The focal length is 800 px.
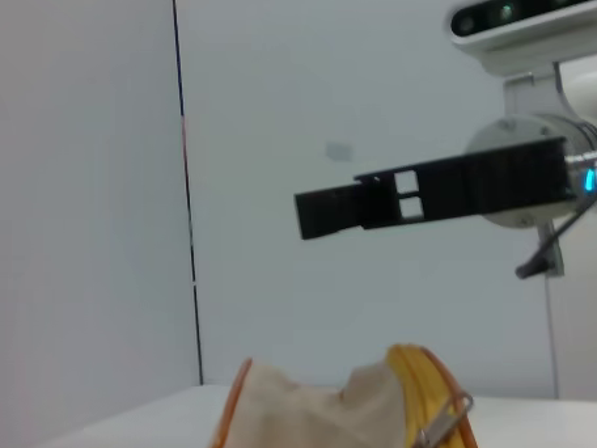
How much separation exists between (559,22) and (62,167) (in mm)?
559

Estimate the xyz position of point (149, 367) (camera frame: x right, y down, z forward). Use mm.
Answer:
(-167, 161, 892)

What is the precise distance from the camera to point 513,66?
1.330 feet

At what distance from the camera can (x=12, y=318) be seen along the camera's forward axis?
733 mm

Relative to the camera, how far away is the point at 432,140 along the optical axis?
847 millimetres

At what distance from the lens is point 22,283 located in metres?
0.745

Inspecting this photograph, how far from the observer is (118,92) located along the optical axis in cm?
87.6

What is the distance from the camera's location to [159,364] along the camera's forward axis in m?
0.906

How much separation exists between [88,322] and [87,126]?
207 millimetres

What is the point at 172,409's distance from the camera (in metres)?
0.850

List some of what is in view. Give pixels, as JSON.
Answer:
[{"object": "bag", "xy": [318, 427]}]

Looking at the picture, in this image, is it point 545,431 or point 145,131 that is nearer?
point 545,431

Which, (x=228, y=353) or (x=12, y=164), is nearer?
(x=12, y=164)

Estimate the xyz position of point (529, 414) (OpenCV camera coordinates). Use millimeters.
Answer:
(209, 174, 756)

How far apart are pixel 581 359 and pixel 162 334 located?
0.762 metres

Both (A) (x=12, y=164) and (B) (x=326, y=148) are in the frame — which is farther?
(B) (x=326, y=148)

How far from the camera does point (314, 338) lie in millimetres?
908

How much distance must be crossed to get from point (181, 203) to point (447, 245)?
322 mm
